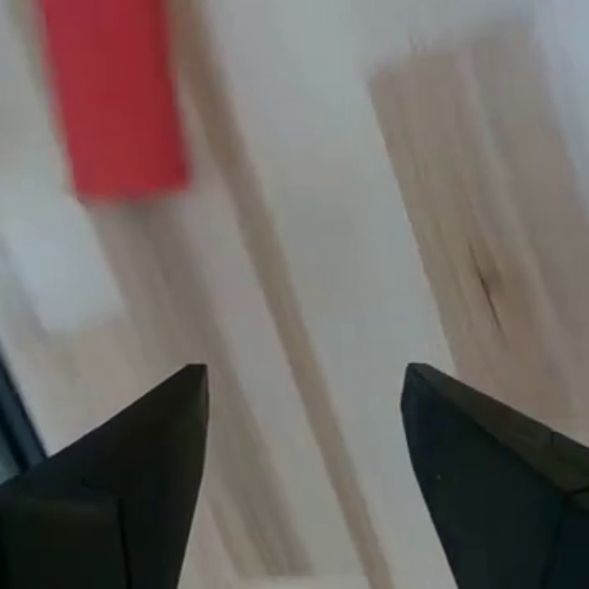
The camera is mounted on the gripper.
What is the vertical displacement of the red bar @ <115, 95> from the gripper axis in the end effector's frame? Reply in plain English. Approximately 57 mm up.
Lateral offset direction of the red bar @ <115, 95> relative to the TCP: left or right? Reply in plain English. My answer: left.
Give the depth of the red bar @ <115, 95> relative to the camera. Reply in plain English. Roughly 128 mm from the viewpoint.
